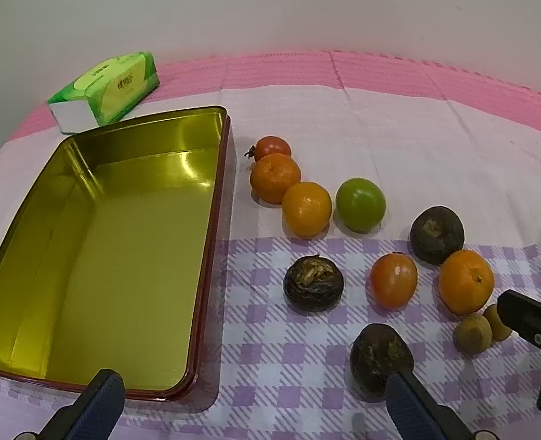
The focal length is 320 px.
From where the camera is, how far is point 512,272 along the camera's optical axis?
19.9 cm

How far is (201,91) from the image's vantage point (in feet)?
1.314

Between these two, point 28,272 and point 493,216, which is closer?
point 28,272

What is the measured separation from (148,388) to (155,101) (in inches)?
14.59

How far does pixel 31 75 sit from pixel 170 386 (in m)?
0.657

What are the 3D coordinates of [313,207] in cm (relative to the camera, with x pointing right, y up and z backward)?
(2.8, 0.9, -21.2)

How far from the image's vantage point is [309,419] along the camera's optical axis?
0.146 metres

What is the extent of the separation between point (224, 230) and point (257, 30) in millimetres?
404

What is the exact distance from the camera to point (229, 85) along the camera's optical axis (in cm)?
40.5

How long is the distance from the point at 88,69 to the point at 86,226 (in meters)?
0.417

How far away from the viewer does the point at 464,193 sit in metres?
0.254

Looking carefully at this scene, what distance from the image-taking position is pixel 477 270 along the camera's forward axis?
0.165 m

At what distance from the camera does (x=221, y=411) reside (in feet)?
0.495

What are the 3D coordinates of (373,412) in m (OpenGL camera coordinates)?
(0.059, -0.103, -0.146)

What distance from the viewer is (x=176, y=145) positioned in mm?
287

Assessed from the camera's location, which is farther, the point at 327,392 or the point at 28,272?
the point at 28,272

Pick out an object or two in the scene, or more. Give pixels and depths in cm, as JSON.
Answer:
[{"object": "empty toffee tin", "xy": [111, 260], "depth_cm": 22.4}]

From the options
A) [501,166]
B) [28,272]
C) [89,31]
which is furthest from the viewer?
[89,31]
